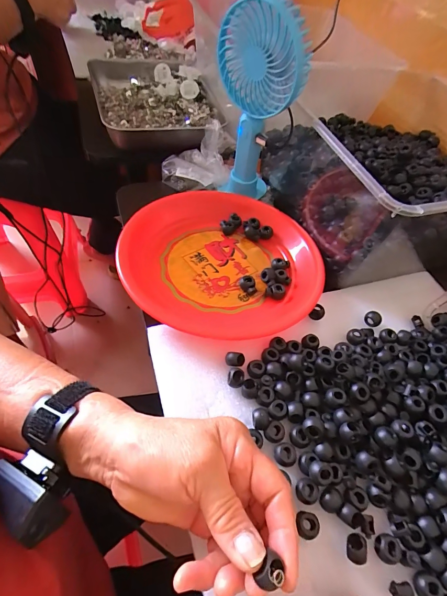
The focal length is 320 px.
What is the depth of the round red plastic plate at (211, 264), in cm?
37.2
